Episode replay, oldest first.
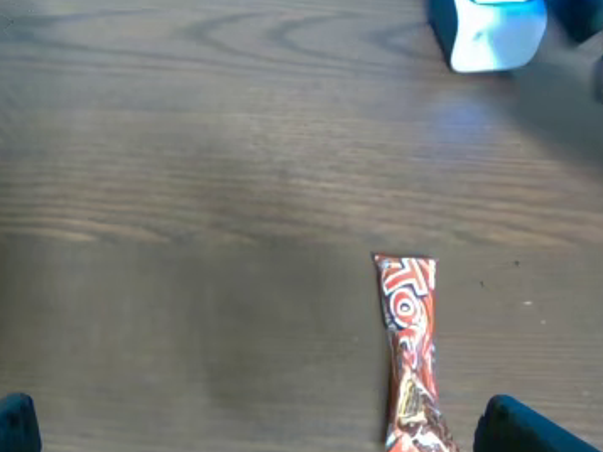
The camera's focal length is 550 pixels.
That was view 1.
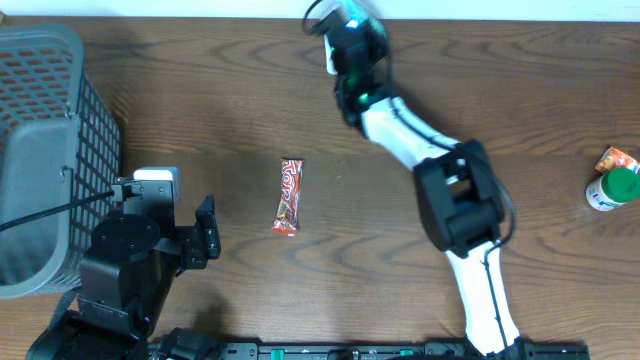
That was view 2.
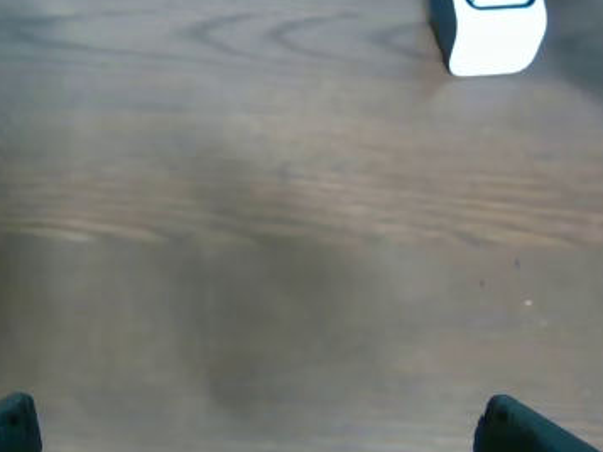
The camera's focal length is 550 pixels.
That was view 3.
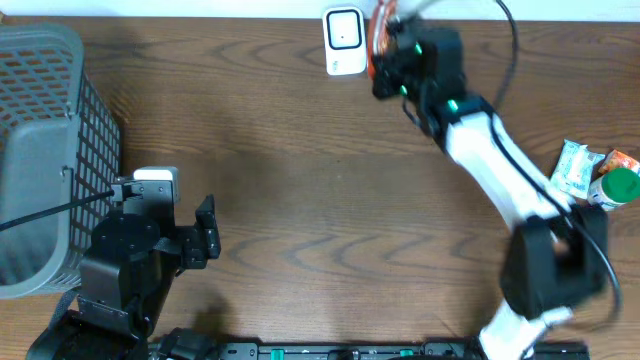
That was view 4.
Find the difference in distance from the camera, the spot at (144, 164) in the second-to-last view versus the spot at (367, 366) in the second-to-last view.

roughly 73 millimeters

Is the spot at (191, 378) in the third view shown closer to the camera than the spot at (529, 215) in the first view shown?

yes

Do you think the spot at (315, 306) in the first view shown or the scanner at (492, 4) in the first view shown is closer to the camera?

the spot at (315, 306) in the first view shown

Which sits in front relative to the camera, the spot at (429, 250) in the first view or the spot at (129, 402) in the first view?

the spot at (129, 402) in the first view

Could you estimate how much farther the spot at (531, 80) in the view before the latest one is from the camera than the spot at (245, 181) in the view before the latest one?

roughly 91 millimeters

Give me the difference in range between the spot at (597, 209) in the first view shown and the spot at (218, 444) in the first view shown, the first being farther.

roughly 126 millimeters

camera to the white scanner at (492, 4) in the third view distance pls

roughly 533 millimeters

